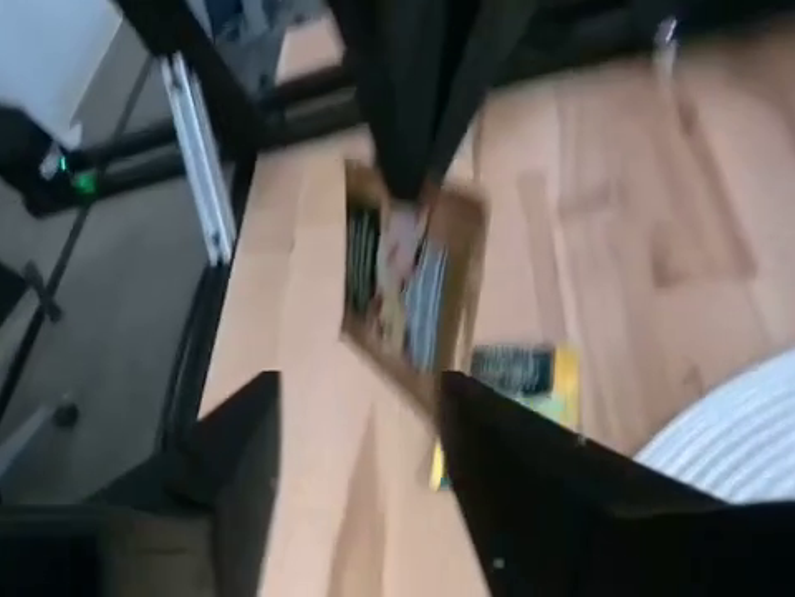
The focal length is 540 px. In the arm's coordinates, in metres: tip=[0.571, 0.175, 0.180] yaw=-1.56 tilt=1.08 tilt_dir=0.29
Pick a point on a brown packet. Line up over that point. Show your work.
Brown packet: at (409, 317)
Spot straight below the gripper: (524, 556)
Error right in the picture: about 0.005 m (measured in the arm's xy plane; from this camera angle, the point appears left of the landing spot)
Error up in the picture: about 0.026 m
Picture right, in the arm's axes = (cos(yaw), sin(yaw)) = (cos(-1.56), sin(-1.56)) = (0.011, -1.000)
Picture up, in the arm's axes = (-sin(yaw), cos(yaw)) = (1.000, 0.011)
Move = error right * picture right + error up * picture up = 0.005 * (0.011, -1.000) + 0.026 * (1.000, 0.011) = (0.026, -0.005) m
Target = tip + move = (0.571, 0.175) + (0.026, -0.005) = (0.597, 0.170) m
Length of the move = sqrt(0.026^2 + (-0.005)^2) = 0.026 m
Lined up to begin with (within 0.02 m)? 0.026 >= 0.02, so no
